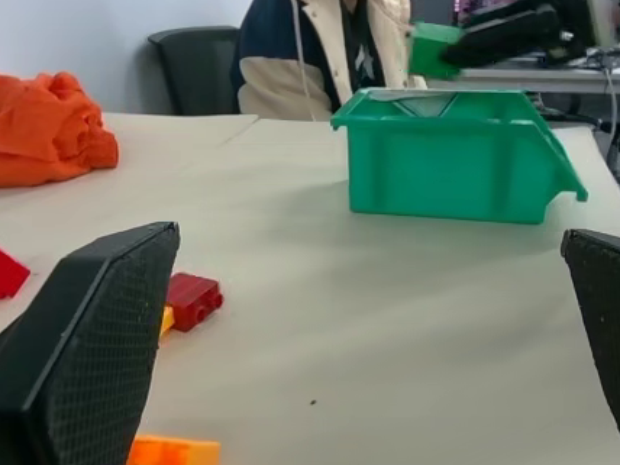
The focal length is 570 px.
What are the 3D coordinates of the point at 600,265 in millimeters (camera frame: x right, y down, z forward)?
(46, 5, 88)

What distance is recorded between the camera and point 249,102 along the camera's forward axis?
999mm

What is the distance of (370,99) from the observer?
0.492 m

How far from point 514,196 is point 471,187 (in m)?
0.032

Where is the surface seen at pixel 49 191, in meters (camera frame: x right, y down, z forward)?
(-0.247, -0.039, 0.550)

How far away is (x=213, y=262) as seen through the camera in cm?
39.7

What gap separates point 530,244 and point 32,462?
0.398m

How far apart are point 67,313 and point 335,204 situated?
426mm

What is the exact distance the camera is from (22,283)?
0.373m

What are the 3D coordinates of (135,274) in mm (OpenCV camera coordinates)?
(-25, 6, 82)

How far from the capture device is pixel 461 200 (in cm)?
43.1

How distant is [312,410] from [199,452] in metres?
0.067

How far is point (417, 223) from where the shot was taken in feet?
1.467

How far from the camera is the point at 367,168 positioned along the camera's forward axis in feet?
1.468

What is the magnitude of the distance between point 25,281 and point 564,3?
397 millimetres

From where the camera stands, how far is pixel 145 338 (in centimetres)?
8.6

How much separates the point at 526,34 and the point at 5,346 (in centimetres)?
39.0

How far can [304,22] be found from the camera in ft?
3.106
